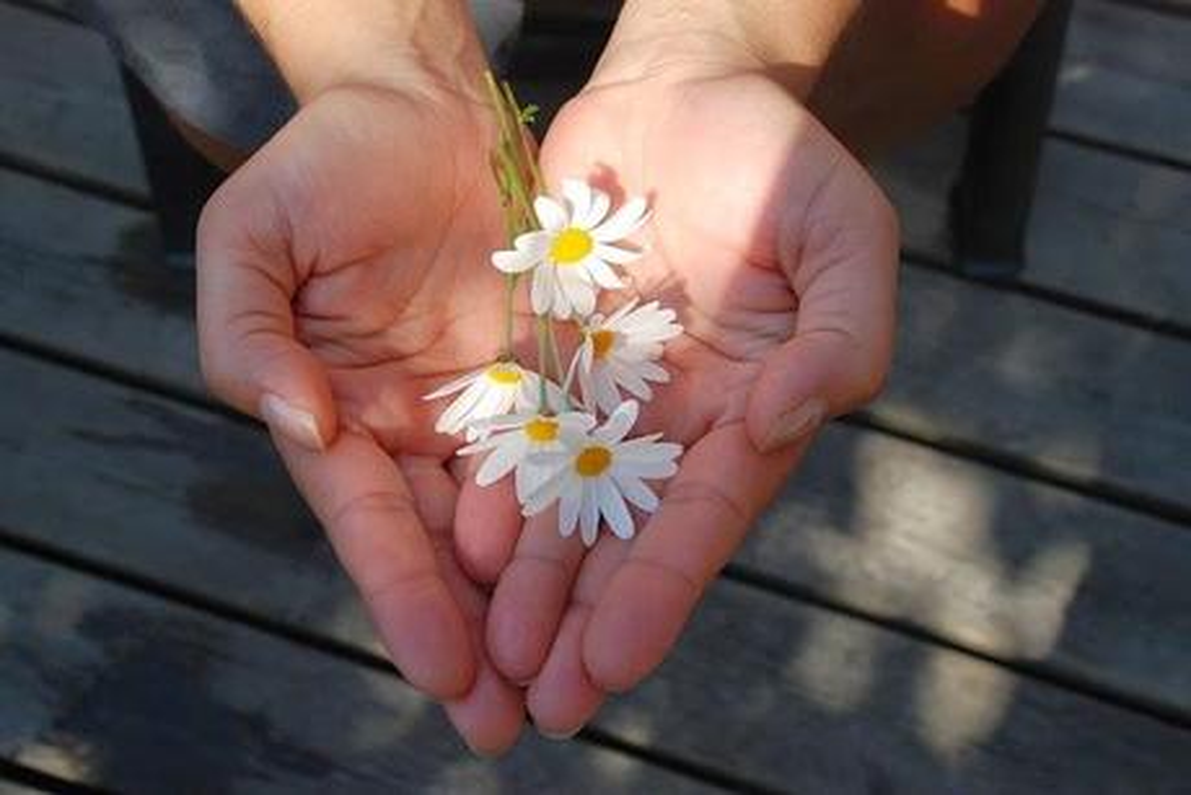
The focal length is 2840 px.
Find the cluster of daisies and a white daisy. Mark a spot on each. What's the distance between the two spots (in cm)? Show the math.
Cluster of daisies: pixel (599, 374), depth: about 69.2 cm
White daisy: pixel (573, 249), depth: about 70.7 cm
Gap in the image plane: about 3.2 cm
Depth gap = 70.7 - 69.2 = 1.5 cm
Total distance = sqrt(gap in the image plane^2 + depth gap^2) = sqrt(3.2^2 + 1.5^2) = 3.5 cm
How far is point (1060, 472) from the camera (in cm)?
90.9
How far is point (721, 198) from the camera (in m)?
0.712
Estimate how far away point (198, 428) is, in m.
0.925
